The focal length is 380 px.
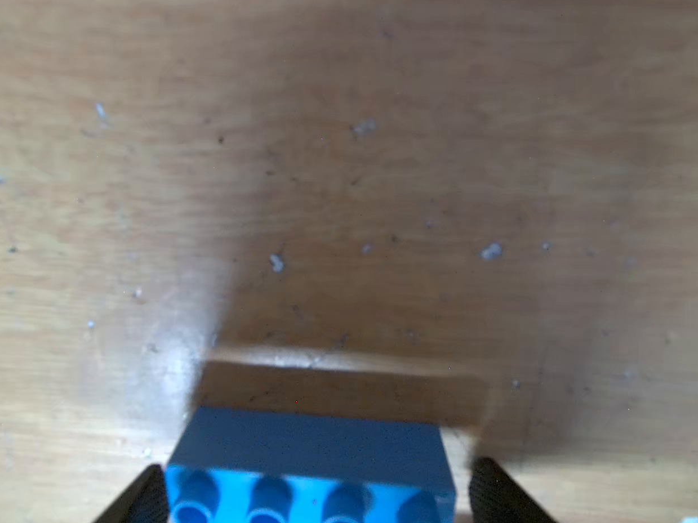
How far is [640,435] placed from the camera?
10.0 cm

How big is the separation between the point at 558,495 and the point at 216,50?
0.425 feet

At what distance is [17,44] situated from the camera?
0.230 feet

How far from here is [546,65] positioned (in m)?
0.075

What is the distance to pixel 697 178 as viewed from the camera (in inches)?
3.21

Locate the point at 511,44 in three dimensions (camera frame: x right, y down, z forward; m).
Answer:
(0.029, -0.037, 0.073)

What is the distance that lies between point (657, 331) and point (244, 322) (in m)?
0.093

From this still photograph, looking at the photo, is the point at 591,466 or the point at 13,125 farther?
the point at 591,466

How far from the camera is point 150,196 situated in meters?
0.080

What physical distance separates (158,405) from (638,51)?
0.416ft

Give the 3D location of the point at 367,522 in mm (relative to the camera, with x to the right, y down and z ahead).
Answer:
(4, 53, 83)

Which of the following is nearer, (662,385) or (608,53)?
(608,53)

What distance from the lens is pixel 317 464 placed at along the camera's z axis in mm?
84

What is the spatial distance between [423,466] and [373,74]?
0.256 feet

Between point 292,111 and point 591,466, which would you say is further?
point 591,466

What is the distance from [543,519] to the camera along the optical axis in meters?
0.077

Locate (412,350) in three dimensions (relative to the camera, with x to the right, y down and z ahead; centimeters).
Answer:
(1.5, 2.0, 9.2)

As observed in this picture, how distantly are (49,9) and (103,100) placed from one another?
0.017 meters

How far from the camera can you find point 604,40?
2.90 inches

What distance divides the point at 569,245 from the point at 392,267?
37mm

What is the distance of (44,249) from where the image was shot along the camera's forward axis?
0.083 meters
